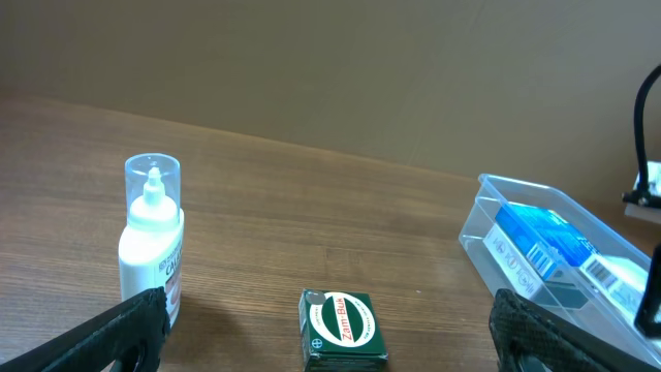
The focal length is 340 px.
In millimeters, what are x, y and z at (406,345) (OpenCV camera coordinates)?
(67, 142, 299)

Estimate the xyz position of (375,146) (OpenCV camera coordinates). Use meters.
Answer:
(0.082, -0.077, 0.633)

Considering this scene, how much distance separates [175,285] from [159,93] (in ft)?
1.416

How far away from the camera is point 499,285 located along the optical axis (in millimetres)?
385

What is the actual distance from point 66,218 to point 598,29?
79.8 cm

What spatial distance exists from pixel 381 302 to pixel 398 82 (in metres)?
0.385

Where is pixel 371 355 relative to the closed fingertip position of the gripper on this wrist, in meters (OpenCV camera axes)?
(0.030, 0.092, 0.154)

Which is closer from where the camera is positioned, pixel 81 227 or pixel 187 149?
pixel 81 227

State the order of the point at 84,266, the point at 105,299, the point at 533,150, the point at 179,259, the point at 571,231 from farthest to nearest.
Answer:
the point at 533,150 → the point at 571,231 → the point at 84,266 → the point at 105,299 → the point at 179,259

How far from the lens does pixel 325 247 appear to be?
15.31 inches

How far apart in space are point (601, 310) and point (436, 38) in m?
0.439

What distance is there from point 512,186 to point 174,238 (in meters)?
0.416

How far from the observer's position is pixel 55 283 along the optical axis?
0.267 metres

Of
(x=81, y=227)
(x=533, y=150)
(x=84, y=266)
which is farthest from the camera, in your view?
(x=533, y=150)

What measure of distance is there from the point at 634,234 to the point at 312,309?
71.3 cm

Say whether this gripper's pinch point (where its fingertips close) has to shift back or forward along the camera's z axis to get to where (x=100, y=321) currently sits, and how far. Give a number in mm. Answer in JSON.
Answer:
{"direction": "back", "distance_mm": 24}

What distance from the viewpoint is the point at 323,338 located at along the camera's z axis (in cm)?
25.2

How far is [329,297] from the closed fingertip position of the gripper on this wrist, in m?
0.208

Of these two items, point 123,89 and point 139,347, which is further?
point 123,89

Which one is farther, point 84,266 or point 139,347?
point 84,266

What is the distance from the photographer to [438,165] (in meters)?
0.667

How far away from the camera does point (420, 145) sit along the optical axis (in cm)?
63.9

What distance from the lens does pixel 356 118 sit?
0.602 meters

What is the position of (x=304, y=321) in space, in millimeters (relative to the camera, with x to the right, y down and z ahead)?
(-23, 110, 273)

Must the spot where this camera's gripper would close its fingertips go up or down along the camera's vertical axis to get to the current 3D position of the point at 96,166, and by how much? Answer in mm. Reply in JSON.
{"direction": "up", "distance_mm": 59}

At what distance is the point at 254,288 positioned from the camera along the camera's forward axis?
0.312m

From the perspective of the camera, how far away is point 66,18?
48.5 cm
